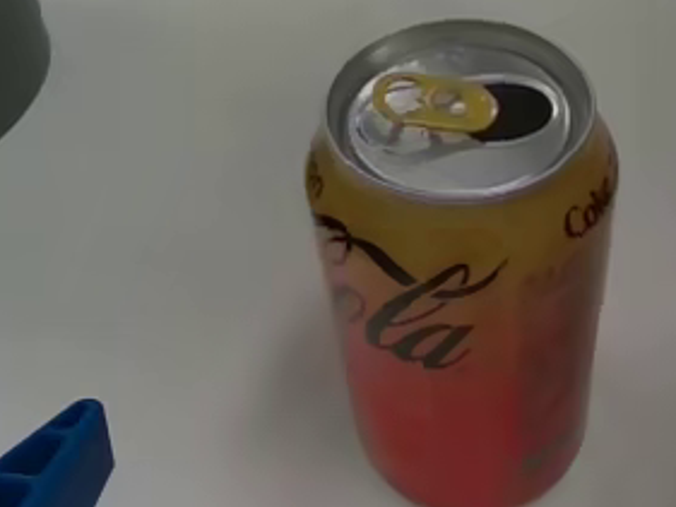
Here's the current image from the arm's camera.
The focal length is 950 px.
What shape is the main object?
A cylinder
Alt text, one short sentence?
An opened red and gold cola can stands on a plain pale surface.
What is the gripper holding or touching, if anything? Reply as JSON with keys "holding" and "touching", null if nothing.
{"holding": null, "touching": null}
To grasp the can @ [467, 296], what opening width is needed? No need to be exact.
To fit around the can @ [467, 296], the fingers should spread 6 cm.
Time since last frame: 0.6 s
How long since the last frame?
0.6 s
